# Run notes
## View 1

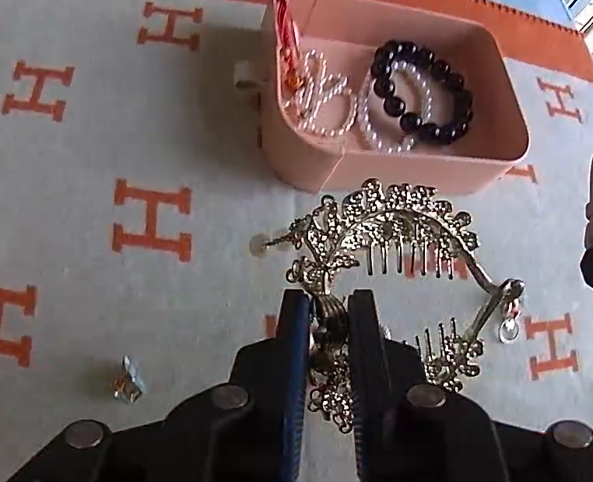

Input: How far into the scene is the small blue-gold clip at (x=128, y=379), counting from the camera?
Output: About 22.3 centimetres.
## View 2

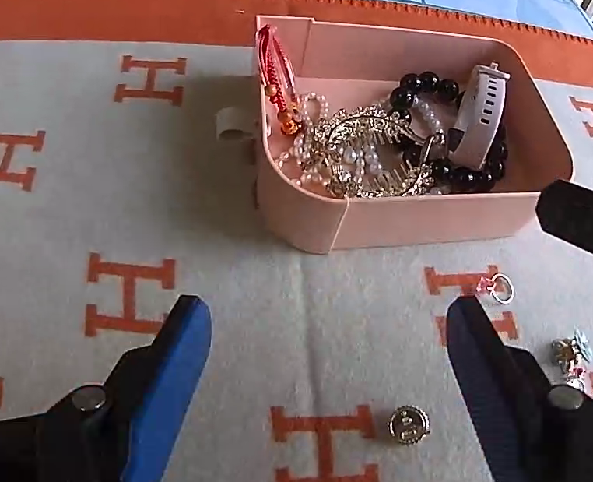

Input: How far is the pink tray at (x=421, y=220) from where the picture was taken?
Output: About 22.9 centimetres.
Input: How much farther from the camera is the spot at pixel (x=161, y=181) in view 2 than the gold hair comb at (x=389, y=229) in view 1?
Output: 11.1 centimetres.
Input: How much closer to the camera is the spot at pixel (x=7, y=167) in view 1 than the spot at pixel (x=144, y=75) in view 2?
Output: 3.9 centimetres.
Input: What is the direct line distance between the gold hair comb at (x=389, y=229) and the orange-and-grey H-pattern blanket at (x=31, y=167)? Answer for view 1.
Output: About 22.2 centimetres.
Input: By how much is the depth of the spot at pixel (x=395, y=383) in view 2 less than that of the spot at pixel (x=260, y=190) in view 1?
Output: 7.0 centimetres.
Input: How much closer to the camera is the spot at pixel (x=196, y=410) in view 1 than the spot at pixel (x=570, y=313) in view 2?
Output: 16.5 centimetres.
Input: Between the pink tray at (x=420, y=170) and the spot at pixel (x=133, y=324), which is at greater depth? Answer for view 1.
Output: The pink tray at (x=420, y=170).
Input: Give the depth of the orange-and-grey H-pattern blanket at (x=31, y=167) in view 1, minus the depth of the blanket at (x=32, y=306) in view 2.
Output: 4.5 centimetres.
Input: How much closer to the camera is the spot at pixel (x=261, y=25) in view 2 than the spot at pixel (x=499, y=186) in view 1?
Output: 7.1 centimetres.
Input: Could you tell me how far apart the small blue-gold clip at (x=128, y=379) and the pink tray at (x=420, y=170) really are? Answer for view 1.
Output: About 20.2 centimetres.
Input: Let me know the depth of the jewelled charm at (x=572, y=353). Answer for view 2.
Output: About 22.3 centimetres.
